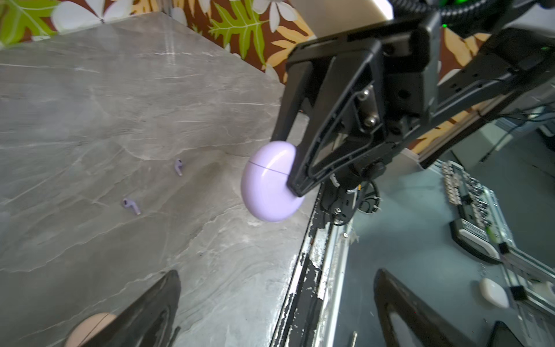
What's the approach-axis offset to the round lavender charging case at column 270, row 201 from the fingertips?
3.2 centimeters
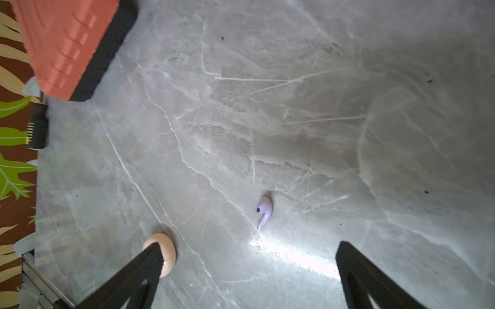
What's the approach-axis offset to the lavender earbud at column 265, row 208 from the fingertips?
6.3 centimeters
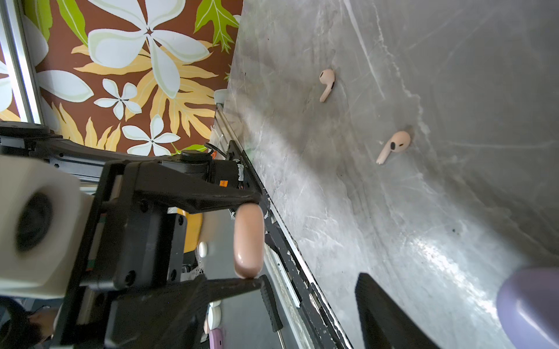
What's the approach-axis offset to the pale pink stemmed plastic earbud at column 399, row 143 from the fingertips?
8.3 centimeters
